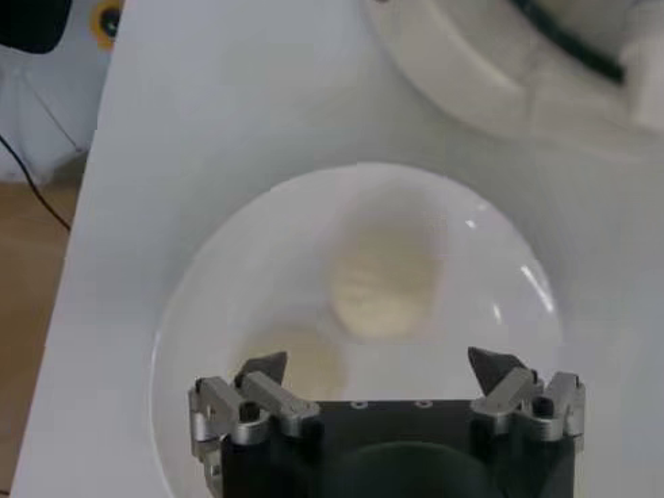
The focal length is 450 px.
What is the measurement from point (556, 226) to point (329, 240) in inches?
7.84

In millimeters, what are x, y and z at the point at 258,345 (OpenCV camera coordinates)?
(-52, 70, 327)

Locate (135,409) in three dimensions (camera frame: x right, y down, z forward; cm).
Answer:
(-13.6, 11.2, 31.9)

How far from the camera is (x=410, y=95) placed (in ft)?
1.142

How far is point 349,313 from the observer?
339mm

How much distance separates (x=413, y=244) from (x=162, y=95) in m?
0.208

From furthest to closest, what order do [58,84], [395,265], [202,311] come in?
[58,84] > [395,265] > [202,311]

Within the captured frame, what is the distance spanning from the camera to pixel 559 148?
371 mm

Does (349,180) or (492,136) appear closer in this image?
(349,180)

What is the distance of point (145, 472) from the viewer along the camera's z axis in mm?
321

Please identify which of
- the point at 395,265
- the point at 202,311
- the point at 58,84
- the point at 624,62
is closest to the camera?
the point at 624,62

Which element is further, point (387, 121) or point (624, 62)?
point (387, 121)

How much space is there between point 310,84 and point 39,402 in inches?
11.36

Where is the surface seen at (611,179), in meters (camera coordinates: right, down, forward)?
(0.249, -0.062, 0.381)

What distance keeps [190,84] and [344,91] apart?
0.110 metres

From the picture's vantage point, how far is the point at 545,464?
0.430 feet

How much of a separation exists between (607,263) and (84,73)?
0.832 meters

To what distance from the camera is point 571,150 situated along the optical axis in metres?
0.373

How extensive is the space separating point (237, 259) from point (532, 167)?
251 mm

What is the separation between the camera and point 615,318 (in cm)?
38.4

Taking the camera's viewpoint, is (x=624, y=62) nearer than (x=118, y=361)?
Yes

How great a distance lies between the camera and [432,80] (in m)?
0.318

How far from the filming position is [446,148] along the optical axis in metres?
0.354
